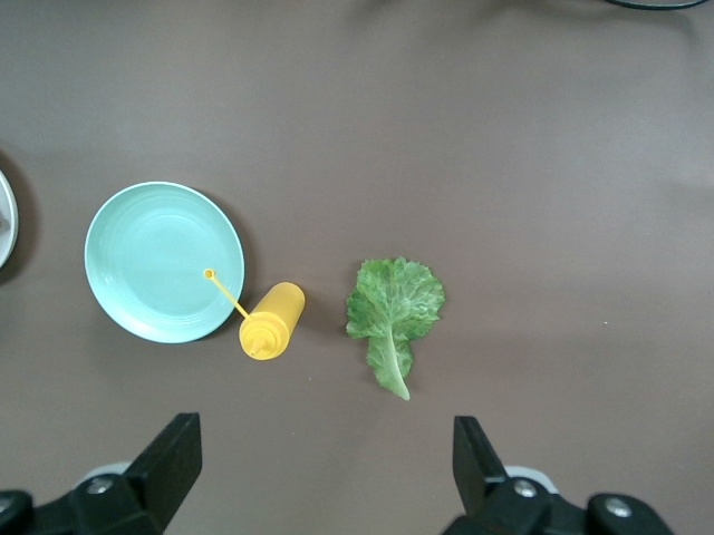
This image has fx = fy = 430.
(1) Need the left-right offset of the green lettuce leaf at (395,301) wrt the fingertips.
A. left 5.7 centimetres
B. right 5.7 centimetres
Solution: B
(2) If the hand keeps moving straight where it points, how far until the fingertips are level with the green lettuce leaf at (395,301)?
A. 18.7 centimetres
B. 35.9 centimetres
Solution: B
